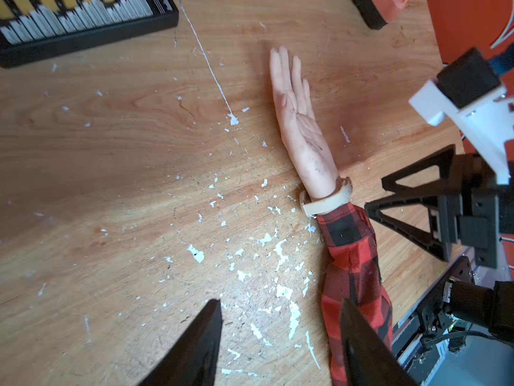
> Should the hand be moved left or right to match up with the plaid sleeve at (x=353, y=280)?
right
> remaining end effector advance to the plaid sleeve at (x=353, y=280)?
approx. 11.5 cm
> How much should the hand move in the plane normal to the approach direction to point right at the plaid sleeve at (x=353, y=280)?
right 8.6 cm / down 11.6 cm
